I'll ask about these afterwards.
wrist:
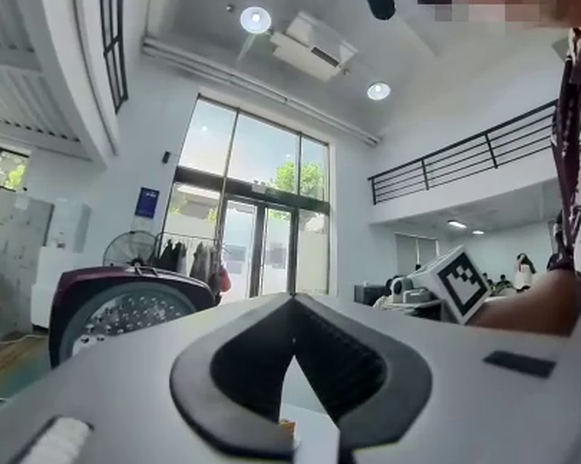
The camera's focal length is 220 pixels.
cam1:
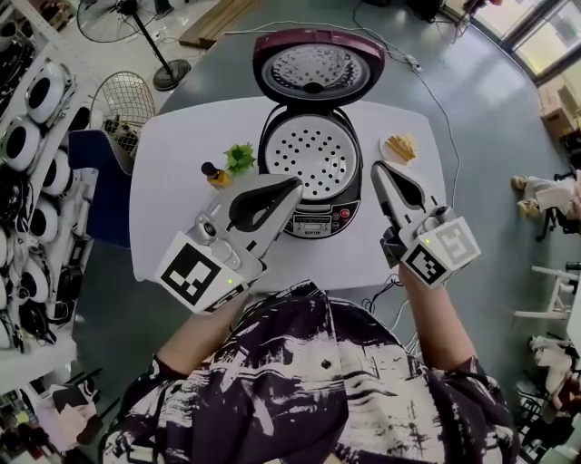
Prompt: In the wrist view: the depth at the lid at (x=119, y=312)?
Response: 0.26 m

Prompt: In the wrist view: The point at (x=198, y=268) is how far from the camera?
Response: 3.23 m

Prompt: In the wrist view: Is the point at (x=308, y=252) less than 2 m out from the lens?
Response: Nope

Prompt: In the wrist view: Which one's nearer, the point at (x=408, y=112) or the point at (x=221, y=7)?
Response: The point at (x=221, y=7)

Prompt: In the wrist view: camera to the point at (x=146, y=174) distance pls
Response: 2.98 m

